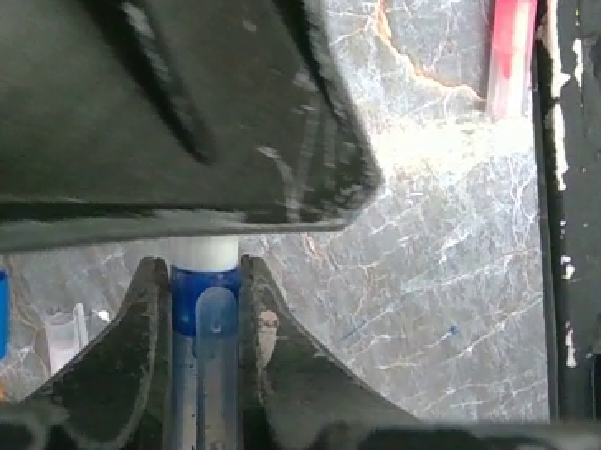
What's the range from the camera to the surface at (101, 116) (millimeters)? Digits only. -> 81
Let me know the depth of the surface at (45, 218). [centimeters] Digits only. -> 7.8
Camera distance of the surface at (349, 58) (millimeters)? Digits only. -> 240
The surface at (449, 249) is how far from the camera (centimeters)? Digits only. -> 26.4
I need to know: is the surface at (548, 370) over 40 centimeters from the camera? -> No
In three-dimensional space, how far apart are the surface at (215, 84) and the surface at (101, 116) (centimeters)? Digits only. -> 1.6
